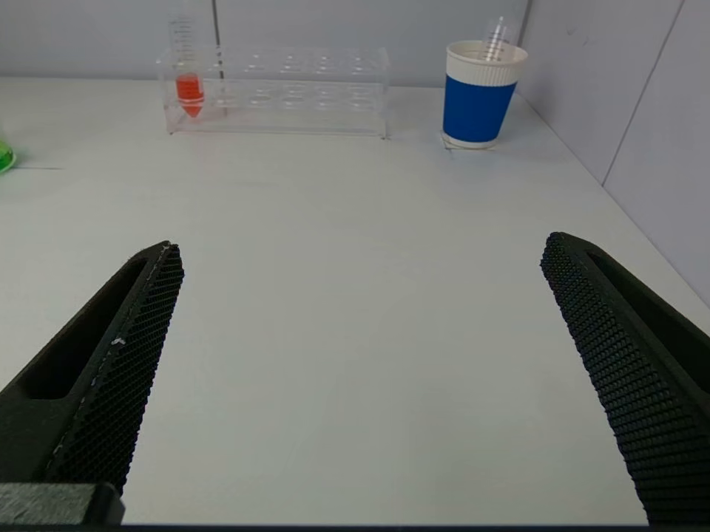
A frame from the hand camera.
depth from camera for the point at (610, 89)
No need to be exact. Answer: About 18in.
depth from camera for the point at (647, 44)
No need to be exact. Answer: About 16in.
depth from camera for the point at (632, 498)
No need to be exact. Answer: About 9in.
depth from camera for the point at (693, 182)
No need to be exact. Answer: About 14in.
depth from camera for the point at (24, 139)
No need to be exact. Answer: About 19in.
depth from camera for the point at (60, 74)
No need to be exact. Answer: About 25in.
